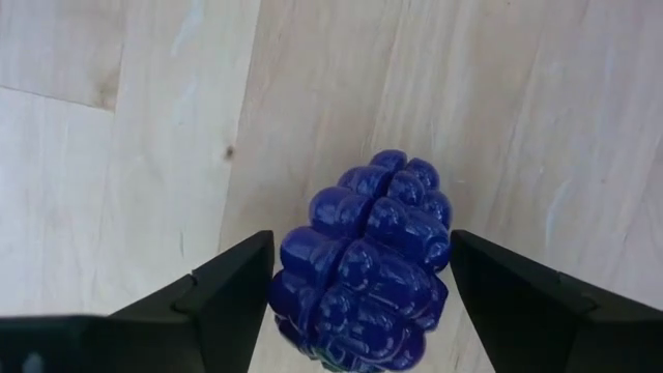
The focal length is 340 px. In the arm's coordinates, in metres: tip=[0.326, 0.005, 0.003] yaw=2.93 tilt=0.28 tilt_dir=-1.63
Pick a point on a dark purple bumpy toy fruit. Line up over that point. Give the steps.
Dark purple bumpy toy fruit: at (363, 268)
Going straight down, the gripper lands at: (365, 248)
Error right in the image ~ -0.002 m
Error up in the image ~ 0.002 m
Image right, in the arm's axes = (cos(yaw), sin(yaw)) = (cos(2.93), sin(2.93)) = (-0.978, 0.210)
Image up, in the arm's axes = (-sin(yaw), cos(yaw)) = (-0.210, -0.978)
Move = error right * image right + error up * image up = -0.002 * (-0.978, 0.210) + 0.002 * (-0.210, -0.978) = (0.002, -0.002) m
Goal = tip + move = (0.326, 0.005) + (0.002, -0.002) = (0.328, 0.003) m
Distance to move = sqrt(0.002**2 + (-0.002)**2) = 0.003 m
Lined up before moving (within 0.02 m)? 0.003 < 0.02, so yes
